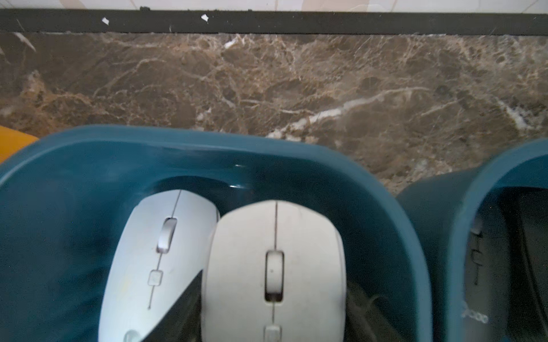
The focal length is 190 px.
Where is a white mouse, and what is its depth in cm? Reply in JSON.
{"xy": [274, 278], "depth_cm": 7.2}
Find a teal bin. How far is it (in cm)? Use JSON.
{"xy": [75, 182], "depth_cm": 8.2}
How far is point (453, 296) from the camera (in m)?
0.065
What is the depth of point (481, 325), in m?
0.096
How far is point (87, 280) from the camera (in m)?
0.099
